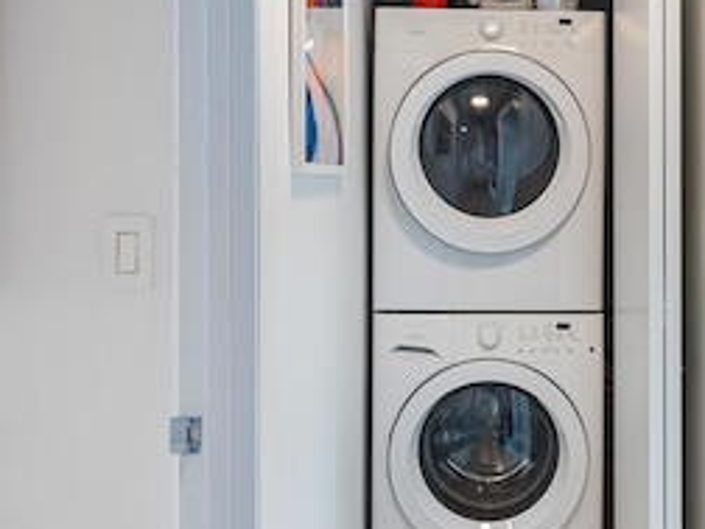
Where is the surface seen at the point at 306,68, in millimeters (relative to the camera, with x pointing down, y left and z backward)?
(-374, 82, -1851)

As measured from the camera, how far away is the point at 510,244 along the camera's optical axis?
113 inches

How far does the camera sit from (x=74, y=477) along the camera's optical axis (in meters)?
1.84

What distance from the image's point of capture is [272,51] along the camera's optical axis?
1.62 metres

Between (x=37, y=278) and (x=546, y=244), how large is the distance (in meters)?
1.57

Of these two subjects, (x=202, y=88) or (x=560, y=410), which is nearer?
(x=202, y=88)

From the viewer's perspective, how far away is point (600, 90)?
2.81 m

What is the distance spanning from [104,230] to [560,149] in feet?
5.00

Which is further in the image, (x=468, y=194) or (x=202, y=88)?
(x=468, y=194)

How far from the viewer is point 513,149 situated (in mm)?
2899

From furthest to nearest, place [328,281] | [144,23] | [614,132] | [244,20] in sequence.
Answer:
[614,132], [328,281], [144,23], [244,20]

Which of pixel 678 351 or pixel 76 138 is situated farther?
pixel 678 351

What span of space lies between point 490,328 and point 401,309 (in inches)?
11.1

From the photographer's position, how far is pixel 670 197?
2.30m

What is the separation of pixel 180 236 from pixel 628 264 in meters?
1.49

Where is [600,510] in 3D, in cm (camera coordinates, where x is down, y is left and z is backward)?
(76, -77, -294)

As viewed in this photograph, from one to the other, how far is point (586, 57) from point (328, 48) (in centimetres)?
103

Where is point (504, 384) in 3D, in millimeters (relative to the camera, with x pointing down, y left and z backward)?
(368, -474, -2946)

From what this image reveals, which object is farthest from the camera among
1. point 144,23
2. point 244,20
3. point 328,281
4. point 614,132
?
point 614,132

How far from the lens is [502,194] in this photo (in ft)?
9.56

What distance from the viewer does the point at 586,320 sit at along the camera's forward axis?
2.88 metres

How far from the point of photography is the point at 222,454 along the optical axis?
60.1 inches

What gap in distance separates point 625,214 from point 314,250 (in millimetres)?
976
